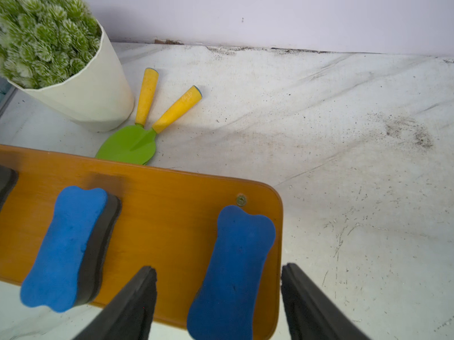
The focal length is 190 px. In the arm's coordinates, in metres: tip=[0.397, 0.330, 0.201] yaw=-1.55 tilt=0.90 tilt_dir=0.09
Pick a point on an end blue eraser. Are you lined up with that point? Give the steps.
End blue eraser: at (238, 250)
Going straight down, the gripper lands at: (221, 273)
Gap right in the image ≈ 0.010 m
Gap up in the image ≈ 0.012 m
Image right, in the arm's axes = (cos(yaw), sin(yaw)) = (cos(-1.55), sin(-1.55)) = (0.021, -1.000)
Image up, in the arm's axes = (-sin(yaw), cos(yaw)) = (1.000, 0.021)
Move = gap right * image right + gap up * image up = 0.010 * (0.021, -1.000) + 0.012 * (1.000, 0.021) = (0.012, -0.010) m
Target = tip + move = (0.397, 0.330) + (0.012, -0.010) = (0.409, 0.320) m
Distance to move = sqrt(0.012^2 + (-0.010)^2) = 0.016 m
Lined up (within 0.02 m)? 0.016 < 0.02, so yes
